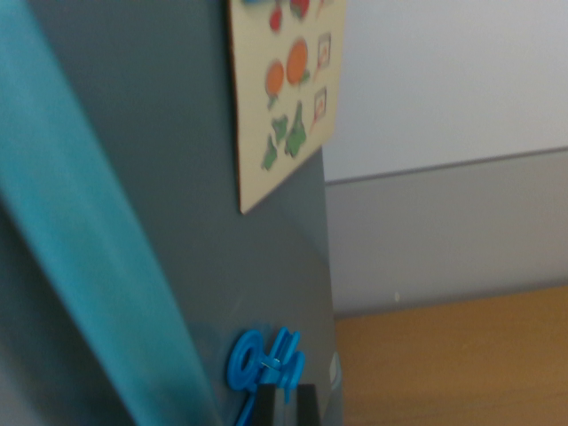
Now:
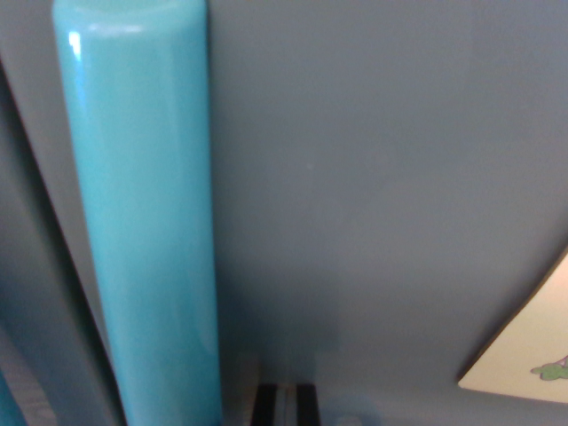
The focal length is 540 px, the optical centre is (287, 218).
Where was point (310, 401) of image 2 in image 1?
on the gripper
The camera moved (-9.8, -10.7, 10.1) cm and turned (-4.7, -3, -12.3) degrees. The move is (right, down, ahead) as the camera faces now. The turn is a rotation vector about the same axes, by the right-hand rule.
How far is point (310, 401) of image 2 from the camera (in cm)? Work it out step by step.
In image 1: it moves with the camera, so can't triangulate
Estimated depth: about 13.3 cm
